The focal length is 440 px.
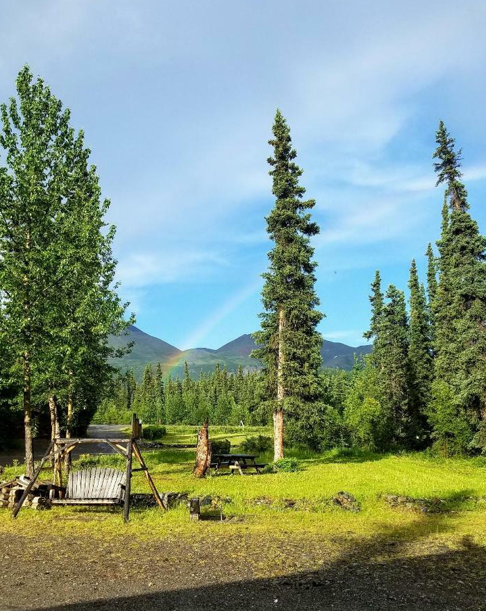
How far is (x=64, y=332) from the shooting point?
663 inches

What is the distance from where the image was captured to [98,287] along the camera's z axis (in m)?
20.2

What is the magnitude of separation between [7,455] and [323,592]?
108 ft

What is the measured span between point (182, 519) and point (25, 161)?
1447 centimetres

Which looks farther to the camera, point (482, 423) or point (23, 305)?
point (482, 423)

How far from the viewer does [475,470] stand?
88.5ft

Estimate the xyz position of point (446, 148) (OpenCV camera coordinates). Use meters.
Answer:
(15.81, -12.18, 34.29)

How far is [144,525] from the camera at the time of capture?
11.6m

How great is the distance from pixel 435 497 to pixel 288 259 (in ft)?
54.3

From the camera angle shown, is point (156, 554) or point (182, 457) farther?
point (182, 457)

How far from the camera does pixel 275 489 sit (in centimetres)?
1720

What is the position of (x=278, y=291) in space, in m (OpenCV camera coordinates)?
(2.23, -0.90, 27.98)

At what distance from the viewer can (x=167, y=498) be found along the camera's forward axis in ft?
45.8

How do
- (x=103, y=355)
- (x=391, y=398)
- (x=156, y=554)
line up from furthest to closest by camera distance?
(x=391, y=398) → (x=103, y=355) → (x=156, y=554)

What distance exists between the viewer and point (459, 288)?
32885mm

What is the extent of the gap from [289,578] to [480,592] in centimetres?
314

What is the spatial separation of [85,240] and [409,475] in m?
19.0

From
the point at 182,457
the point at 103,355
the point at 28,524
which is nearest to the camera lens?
the point at 28,524

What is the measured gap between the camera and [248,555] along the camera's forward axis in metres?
9.05

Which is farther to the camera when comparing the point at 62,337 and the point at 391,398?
the point at 391,398

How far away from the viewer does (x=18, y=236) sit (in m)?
17.5

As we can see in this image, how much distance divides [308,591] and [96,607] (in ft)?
10.9

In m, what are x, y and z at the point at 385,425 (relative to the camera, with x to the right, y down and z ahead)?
(14.34, 12.04, 44.30)
